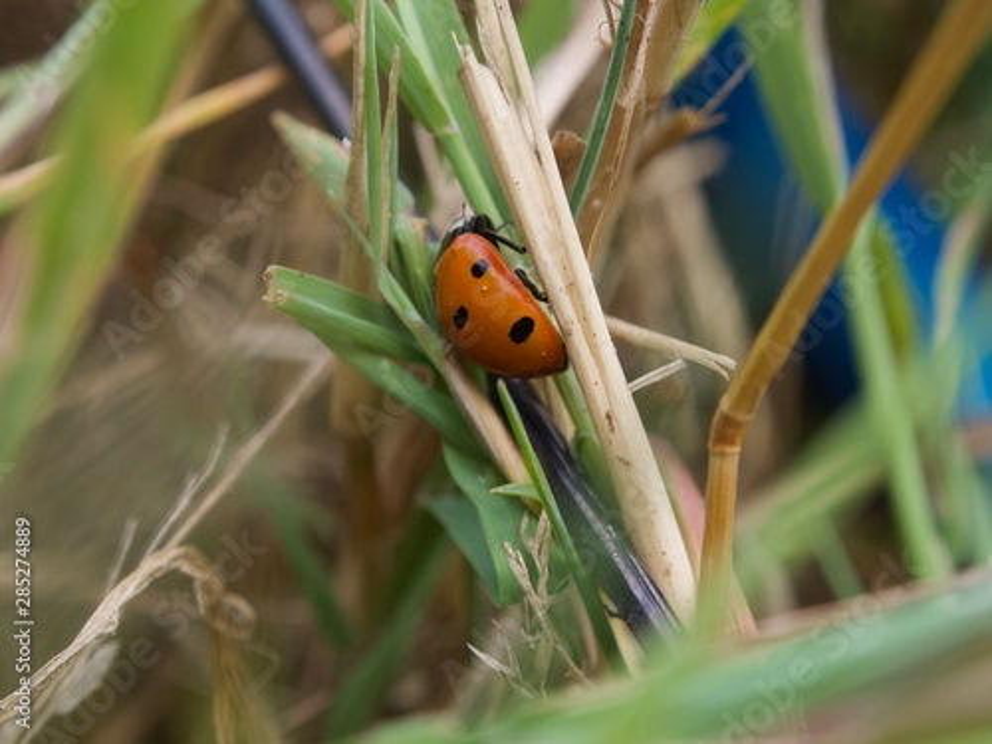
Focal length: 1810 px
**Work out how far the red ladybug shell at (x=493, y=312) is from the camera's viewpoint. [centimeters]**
Its depth is about 7.0 cm.

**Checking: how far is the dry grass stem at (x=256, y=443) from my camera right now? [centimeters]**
Estimated at 7.7 cm.

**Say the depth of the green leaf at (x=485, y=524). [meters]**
0.067 m from the camera.

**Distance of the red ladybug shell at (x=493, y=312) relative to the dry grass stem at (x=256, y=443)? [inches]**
My estimate is 0.5 in.

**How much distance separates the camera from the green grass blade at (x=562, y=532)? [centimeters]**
Depth: 6.5 cm.

